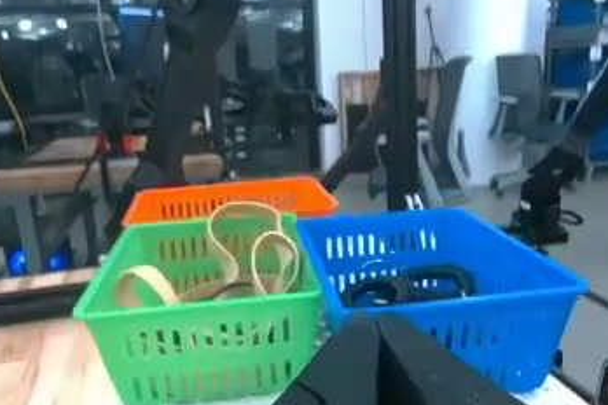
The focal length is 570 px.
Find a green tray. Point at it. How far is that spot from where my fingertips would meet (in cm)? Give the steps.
Where the fingertips would meet: at (381, 334), depth: about 11.0 cm
Green tray: at (217, 350), depth: about 25.9 cm
Ahead = object depth - fingertip depth = 25.9 - 11.0 = 14.9 cm
Right of the fingertips: about -6.1 cm
Down from the fingertips: about 3.3 cm
Straight-line distance = sqrt(ahead^2 + right^2 + down^2) = sqrt(14.9^2 + (-6.1)^2 + 3.3^2) = 16.4 cm
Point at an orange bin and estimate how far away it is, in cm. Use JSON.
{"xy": [296, 194], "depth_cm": 48.0}
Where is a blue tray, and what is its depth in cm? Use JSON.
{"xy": [502, 327], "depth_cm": 24.5}
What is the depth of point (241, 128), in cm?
248.5
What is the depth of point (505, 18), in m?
3.933
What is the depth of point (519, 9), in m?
3.941
